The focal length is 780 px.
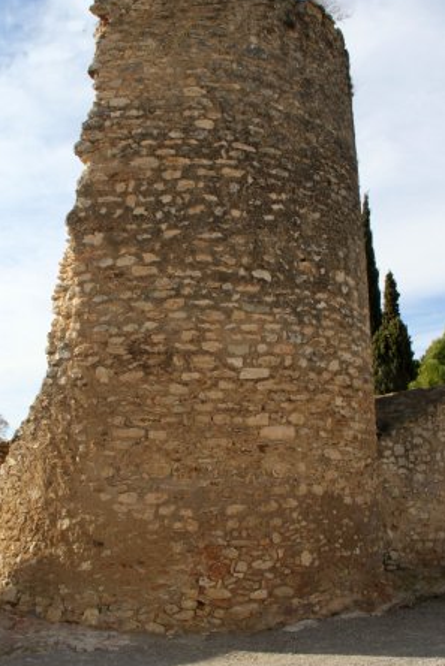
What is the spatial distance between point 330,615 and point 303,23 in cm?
616

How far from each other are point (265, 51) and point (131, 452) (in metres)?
4.36

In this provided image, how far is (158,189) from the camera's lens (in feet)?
24.4

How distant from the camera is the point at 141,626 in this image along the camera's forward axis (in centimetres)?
656

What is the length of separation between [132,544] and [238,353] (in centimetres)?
193

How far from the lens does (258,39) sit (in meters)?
8.05

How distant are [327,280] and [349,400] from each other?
1259 mm

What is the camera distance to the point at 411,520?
10140 millimetres

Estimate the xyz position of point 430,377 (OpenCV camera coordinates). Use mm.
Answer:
(5541, 1195, 20469)

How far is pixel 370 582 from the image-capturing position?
7.82 metres

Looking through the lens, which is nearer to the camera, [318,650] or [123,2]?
[318,650]

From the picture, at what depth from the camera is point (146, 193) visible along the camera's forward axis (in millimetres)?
7427

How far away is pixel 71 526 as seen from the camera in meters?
6.86

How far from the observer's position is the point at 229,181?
7.55 metres

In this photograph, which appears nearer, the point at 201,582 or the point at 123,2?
the point at 201,582

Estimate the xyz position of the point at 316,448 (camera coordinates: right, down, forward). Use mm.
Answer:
(911, 1113, 7469)

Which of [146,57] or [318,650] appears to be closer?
[318,650]

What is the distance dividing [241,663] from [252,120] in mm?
5034

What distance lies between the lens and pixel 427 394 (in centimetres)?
1116

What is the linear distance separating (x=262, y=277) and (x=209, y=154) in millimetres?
1310

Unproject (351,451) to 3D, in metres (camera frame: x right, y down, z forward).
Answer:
(1.31, 1.20, 7.85)
